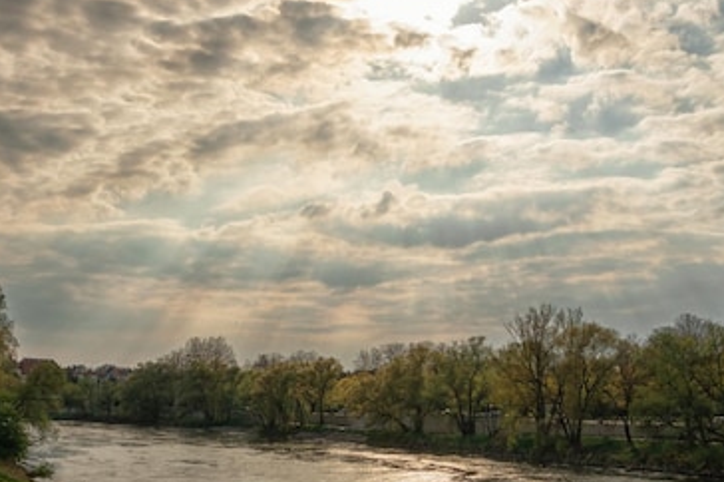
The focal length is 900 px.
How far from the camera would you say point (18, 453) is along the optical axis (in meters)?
60.7

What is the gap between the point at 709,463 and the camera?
74.0 m

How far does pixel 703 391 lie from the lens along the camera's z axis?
75514 mm

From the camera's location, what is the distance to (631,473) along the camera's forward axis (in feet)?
254

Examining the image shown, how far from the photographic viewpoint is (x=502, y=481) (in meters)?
71.5

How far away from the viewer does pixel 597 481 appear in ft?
234

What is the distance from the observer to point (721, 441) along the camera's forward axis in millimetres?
76652

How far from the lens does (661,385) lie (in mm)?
78187

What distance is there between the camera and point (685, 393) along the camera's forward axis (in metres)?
75.4
